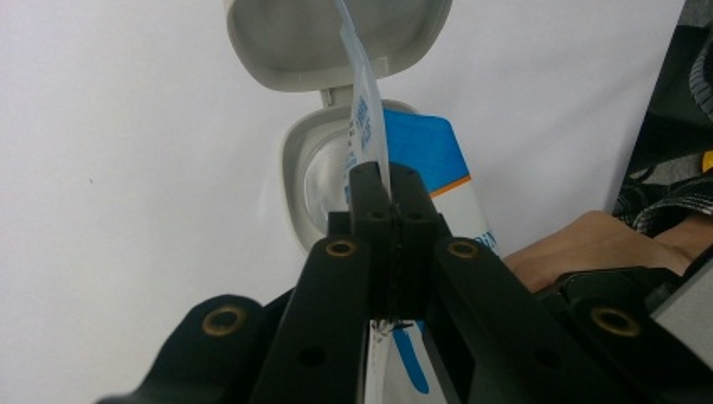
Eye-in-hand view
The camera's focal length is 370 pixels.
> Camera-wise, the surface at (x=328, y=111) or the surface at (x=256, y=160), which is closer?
the surface at (x=328, y=111)
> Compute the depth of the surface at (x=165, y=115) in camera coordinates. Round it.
27 cm
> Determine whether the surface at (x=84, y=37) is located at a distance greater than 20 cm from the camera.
yep
